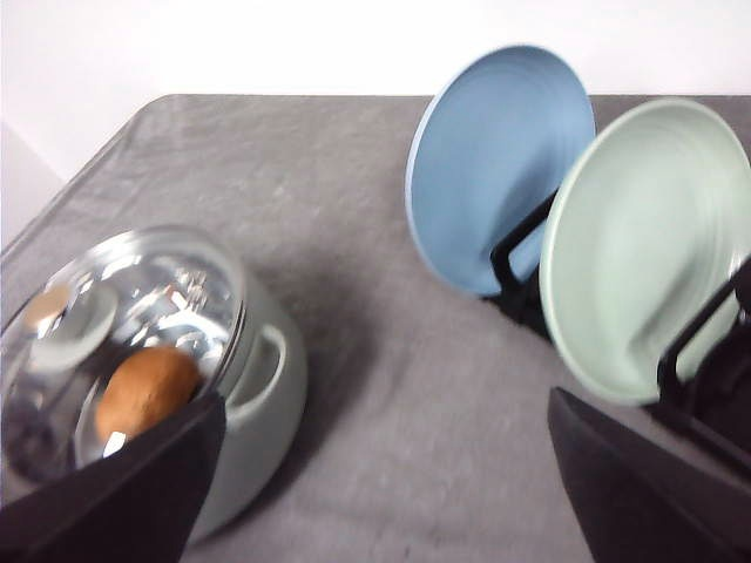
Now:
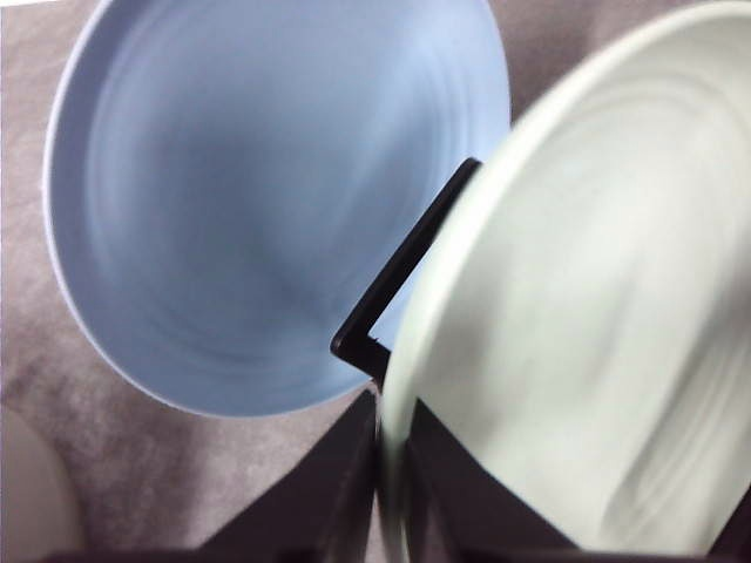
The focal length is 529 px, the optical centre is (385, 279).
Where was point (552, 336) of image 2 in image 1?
[616, 214]
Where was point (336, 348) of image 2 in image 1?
[496, 249]
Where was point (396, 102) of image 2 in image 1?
[538, 142]
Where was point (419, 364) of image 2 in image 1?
[576, 175]
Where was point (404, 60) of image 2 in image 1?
[546, 122]
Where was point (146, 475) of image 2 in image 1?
[345, 345]
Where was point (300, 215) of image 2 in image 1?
[484, 187]
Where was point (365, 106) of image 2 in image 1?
[524, 141]
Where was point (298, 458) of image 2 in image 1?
[446, 338]
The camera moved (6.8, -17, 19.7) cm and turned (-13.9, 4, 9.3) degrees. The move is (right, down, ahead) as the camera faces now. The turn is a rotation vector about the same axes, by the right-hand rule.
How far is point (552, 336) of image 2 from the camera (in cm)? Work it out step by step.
In image 1: (616, 214)
Lens distortion: small
With the camera's turn undone = (616, 214) rotated by (13.9, -4, -9.3) degrees = (563, 45)
Parallax in y = 45 - 336 = -291 px
Pixels from centre = 45 - 279 = -234 px
Depth = (focal length * move down - pixels from centre * move ahead) / parallax = (529 * (-17) - (-234) * 19.7) / (-291) = (-8993 - (-4609.8)) / (-291) = -4383.2 / (-291) = 15.1 cm
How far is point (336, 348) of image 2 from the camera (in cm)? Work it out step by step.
In image 1: (496, 249)
Lens distortion: small
With the camera's turn undone = (496, 249) rotated by (13.9, -4, -9.3) degrees = (445, 102)
Parallax in y = 102 - 348 = -246 px
Pixels from centre = 102 - 279 = -177 px
Depth = (focal length * move down - pixels from centre * move ahead) / parallax = (529 * (-17) - (-177) * 19.7) / (-246) = (-8993 - (-3486.9)) / (-246) = -5506.1 / (-246) = 22.4 cm
